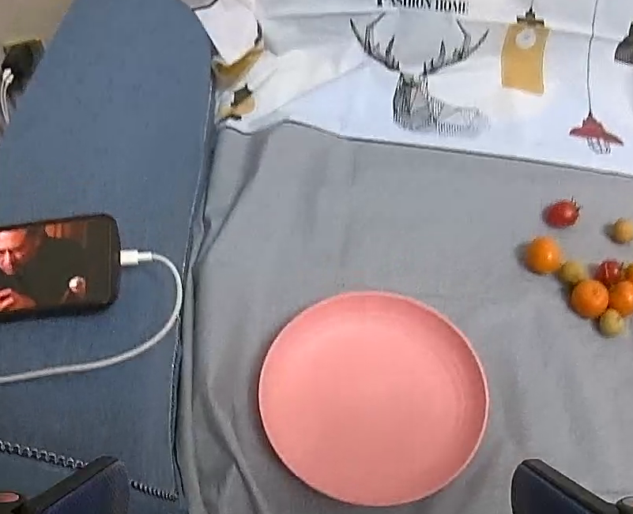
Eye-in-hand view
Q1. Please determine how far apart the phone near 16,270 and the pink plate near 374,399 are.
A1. ~31.4 centimetres

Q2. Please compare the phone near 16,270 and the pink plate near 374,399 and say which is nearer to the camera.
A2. the phone

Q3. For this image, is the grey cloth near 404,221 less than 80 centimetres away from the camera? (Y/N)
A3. Y

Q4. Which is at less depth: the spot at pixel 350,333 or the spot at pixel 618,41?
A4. the spot at pixel 350,333

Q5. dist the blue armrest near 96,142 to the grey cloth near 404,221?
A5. ~32.5 centimetres

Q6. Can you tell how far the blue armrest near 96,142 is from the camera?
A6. ~47.9 centimetres

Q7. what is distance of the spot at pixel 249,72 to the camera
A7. ~74.4 centimetres

